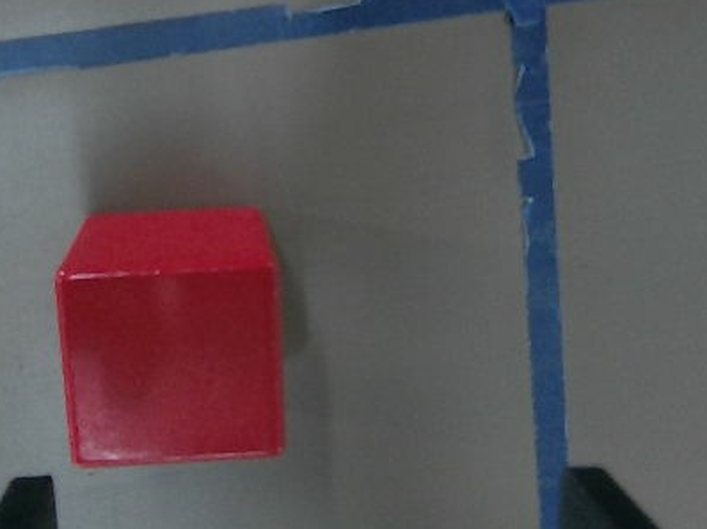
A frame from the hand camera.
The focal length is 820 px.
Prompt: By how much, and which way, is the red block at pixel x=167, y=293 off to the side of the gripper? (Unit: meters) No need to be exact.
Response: 0.03 m left

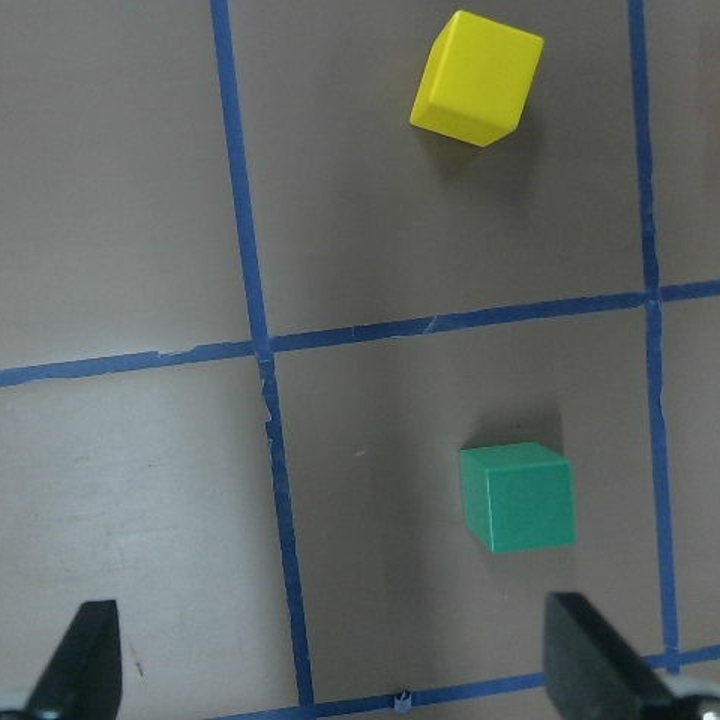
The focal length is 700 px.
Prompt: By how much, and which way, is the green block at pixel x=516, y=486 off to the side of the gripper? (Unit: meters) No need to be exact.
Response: 0.12 m right

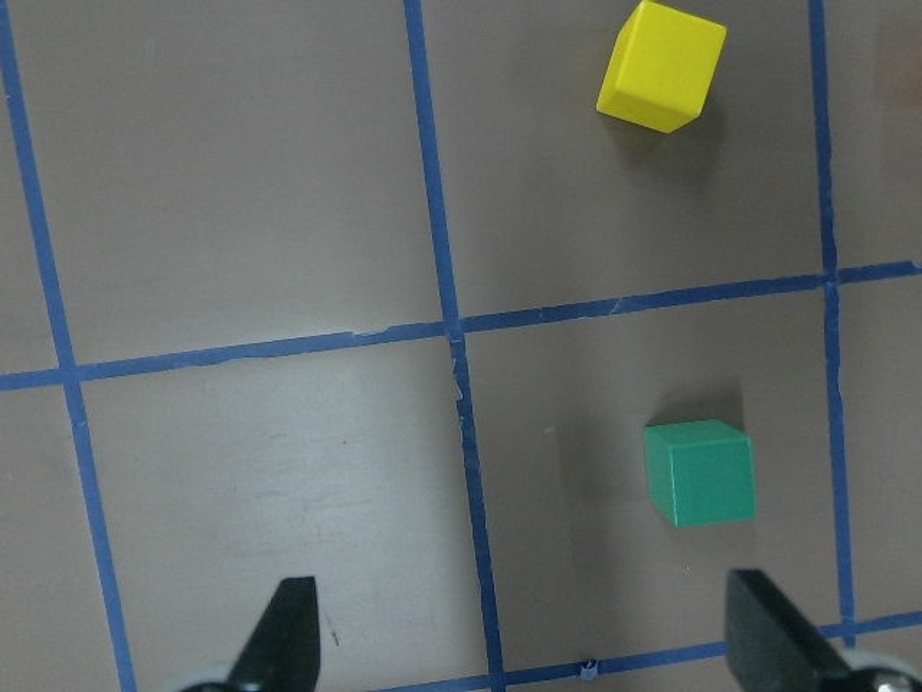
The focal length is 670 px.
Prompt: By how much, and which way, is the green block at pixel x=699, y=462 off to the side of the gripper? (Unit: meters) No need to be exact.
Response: 0.12 m right

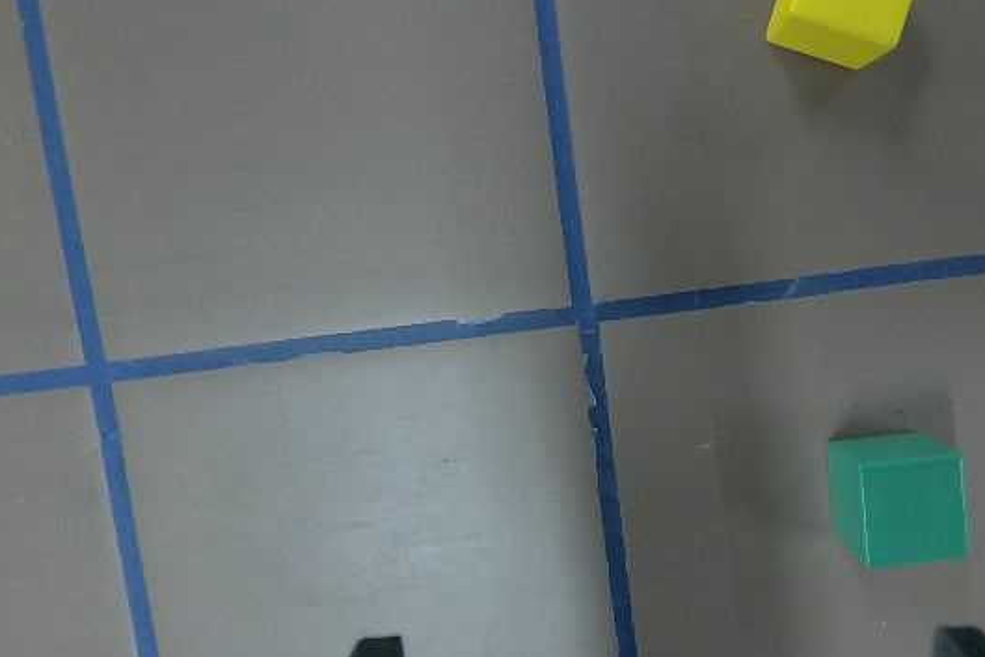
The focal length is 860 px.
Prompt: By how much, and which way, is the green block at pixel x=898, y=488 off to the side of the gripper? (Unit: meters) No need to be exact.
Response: 0.12 m right

